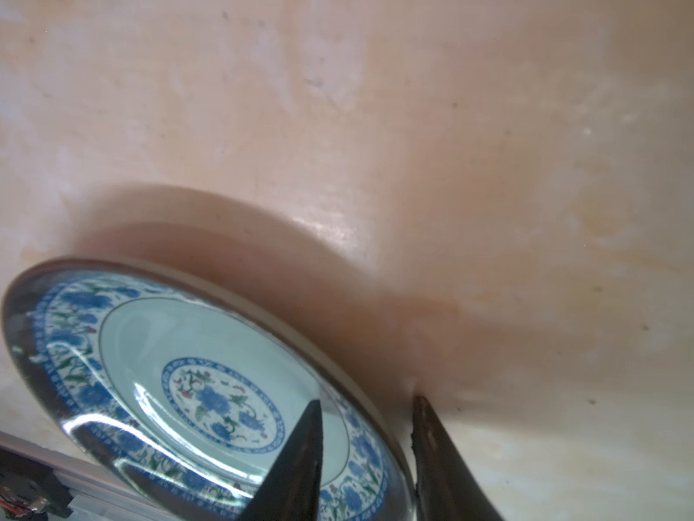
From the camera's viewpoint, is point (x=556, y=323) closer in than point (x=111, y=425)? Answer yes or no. Yes.
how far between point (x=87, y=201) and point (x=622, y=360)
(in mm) Roughly 149 millimeters.
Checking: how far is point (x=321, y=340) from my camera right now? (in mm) Roughly 91 millimeters.
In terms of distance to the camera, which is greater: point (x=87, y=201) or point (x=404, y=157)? Point (x=87, y=201).
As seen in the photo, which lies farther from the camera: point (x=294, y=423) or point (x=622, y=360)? Point (x=294, y=423).
